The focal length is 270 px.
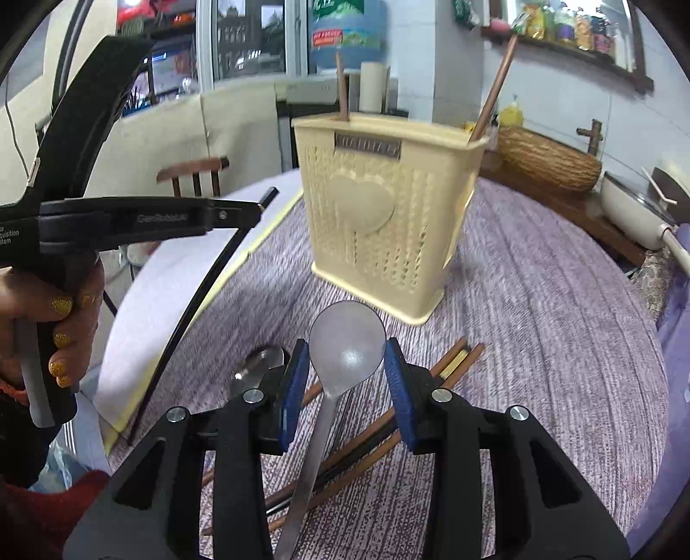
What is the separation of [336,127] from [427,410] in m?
0.171

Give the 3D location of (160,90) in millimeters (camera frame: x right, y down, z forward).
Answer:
(-2512, -2548, 2230)

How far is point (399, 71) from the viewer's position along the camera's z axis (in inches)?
28.78

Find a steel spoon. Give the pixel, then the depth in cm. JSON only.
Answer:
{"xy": [347, 345], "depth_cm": 12.0}

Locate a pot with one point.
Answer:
(634,203)

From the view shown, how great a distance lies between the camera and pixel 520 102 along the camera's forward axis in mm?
731

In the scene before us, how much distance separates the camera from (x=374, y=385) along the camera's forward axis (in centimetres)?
18.1

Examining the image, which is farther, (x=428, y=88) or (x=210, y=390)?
(x=428, y=88)

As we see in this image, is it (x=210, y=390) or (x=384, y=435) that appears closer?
(x=384, y=435)

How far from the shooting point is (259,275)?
0.276m

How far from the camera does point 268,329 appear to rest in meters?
0.220

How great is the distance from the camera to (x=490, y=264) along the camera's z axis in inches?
11.39

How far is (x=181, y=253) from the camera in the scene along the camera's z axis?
0.312 m

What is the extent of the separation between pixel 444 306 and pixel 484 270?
0.284ft

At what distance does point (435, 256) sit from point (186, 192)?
89.8 centimetres

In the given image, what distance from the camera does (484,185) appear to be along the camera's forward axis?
508mm

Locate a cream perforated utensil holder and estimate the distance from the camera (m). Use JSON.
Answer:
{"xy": [388, 224], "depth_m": 0.183}

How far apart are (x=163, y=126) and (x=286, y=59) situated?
21.85 inches

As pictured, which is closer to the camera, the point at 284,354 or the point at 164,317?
the point at 284,354

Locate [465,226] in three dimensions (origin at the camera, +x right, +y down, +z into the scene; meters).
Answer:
(0.177, -0.076, 0.358)
